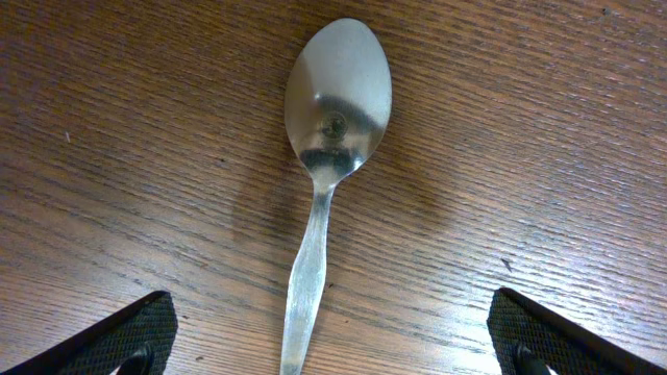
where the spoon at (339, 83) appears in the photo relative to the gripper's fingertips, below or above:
above
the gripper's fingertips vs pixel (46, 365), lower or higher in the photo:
higher
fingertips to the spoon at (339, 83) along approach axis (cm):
1.9
